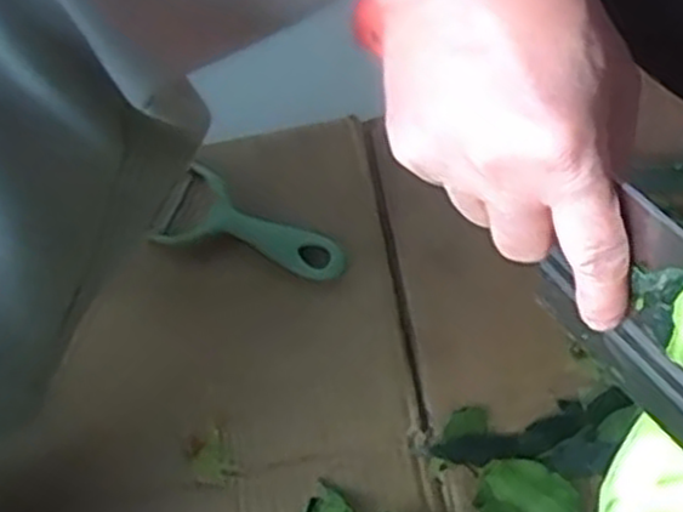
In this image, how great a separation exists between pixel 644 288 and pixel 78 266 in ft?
0.86

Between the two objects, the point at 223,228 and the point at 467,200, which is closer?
the point at 467,200

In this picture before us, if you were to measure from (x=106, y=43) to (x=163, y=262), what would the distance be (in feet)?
0.82

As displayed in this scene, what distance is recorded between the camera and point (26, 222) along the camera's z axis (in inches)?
15.10

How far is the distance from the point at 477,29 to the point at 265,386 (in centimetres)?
34.9

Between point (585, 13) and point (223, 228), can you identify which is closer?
point (585, 13)

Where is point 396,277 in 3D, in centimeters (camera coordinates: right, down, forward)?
(3.6, 1.4, 58.9)

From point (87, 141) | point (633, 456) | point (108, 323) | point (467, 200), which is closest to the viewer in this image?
point (467, 200)

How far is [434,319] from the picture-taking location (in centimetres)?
58.1

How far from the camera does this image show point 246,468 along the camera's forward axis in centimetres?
56.6

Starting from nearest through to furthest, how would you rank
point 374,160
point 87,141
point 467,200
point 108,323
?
1. point 467,200
2. point 87,141
3. point 108,323
4. point 374,160

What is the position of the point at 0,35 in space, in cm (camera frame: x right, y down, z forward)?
(-12.2, -7.9, 33.2)

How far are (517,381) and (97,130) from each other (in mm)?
309

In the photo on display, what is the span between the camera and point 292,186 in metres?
0.61

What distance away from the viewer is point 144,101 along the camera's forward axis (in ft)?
1.18

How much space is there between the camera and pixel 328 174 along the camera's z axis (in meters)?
0.62

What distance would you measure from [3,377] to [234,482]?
17.6 cm

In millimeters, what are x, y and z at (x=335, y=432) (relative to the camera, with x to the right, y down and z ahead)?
(-3, 112, 571)

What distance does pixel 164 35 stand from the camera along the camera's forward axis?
0.35m

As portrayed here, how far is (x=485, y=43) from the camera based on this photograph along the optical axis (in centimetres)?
27.1

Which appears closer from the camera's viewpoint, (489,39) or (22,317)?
(489,39)

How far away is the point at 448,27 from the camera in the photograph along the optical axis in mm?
279

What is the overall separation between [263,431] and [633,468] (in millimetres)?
241
